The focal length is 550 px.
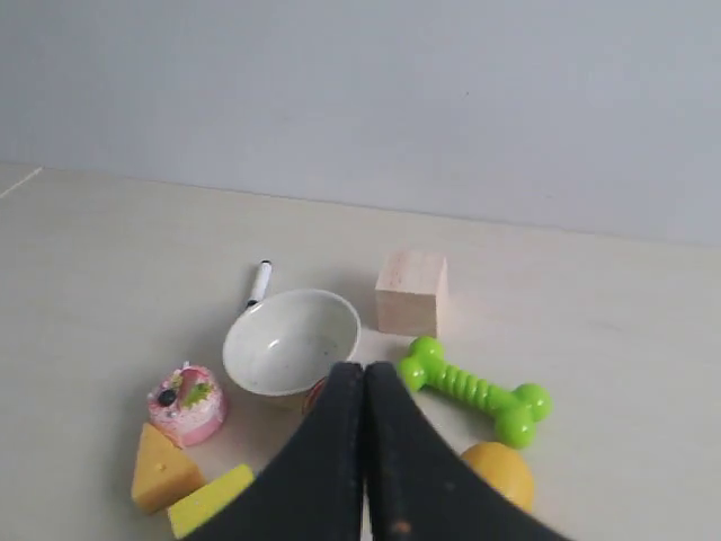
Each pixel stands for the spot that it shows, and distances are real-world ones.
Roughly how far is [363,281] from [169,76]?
38.4 cm

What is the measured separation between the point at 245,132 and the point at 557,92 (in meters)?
0.40

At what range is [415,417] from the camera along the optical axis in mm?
92

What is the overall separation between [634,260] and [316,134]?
0.40 m

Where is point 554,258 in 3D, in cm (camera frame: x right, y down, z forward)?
(22.1, 1.1, 62.9)

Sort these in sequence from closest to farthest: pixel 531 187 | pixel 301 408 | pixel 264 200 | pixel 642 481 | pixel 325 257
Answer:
pixel 642 481 → pixel 301 408 → pixel 531 187 → pixel 325 257 → pixel 264 200

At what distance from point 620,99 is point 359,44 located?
0.888 feet

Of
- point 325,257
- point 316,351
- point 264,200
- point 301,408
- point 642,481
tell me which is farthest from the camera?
point 264,200

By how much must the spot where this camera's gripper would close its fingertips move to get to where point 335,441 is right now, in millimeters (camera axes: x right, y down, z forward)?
(-5, -5, -36)

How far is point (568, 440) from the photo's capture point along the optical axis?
0.46 m

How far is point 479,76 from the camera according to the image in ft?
1.89

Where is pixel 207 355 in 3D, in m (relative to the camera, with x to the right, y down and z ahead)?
(-0.158, 0.112, 0.586)

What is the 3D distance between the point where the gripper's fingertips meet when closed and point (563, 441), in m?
0.40

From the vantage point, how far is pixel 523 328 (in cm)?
55.6

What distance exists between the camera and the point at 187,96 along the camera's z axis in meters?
0.76

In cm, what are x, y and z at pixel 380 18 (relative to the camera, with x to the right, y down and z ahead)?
(2.2, -23.9, 57.9)

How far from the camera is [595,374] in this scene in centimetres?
50.4

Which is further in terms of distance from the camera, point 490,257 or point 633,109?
point 490,257

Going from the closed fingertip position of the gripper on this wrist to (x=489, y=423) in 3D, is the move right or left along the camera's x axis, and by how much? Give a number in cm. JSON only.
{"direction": "right", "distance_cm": 11.1}

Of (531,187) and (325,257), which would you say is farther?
(325,257)

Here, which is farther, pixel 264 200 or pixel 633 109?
pixel 264 200

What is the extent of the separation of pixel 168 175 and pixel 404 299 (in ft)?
1.68

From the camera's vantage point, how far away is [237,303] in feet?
2.11

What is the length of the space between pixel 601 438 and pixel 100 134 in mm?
809

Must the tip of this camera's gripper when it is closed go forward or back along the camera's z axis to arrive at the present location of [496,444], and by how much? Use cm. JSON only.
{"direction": "forward", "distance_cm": 28.9}

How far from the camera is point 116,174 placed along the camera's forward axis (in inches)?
36.63

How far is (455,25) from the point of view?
55.3 centimetres
